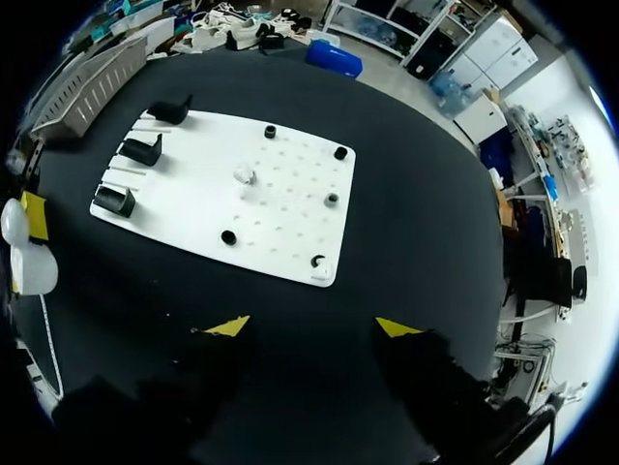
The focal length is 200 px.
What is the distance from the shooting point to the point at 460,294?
0.237 meters

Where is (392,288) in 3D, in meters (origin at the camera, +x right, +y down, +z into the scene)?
(0.086, 0.049, 0.207)

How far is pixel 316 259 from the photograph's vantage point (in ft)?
0.578

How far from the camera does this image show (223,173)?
178 millimetres

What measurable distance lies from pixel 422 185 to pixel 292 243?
0.203 m

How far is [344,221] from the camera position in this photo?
0.200 meters

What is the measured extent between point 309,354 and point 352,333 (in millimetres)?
48

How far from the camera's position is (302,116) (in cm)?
22.4

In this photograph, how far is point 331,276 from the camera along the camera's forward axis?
187 millimetres

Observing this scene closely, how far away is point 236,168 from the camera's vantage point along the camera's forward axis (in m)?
0.177

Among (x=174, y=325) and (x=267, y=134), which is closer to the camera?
(x=174, y=325)

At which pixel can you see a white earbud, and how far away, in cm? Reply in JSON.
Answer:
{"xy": [244, 176], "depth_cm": 17.1}

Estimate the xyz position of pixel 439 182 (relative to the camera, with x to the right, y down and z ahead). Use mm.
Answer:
(197, -95, 266)

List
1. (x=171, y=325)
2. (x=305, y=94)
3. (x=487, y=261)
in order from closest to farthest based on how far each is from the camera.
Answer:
(x=171, y=325) → (x=305, y=94) → (x=487, y=261)

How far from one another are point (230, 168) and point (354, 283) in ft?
0.553

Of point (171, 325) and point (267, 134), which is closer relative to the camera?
point (171, 325)

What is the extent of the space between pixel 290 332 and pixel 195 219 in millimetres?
136

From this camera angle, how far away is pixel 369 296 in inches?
7.83

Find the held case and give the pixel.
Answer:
(32, 269)
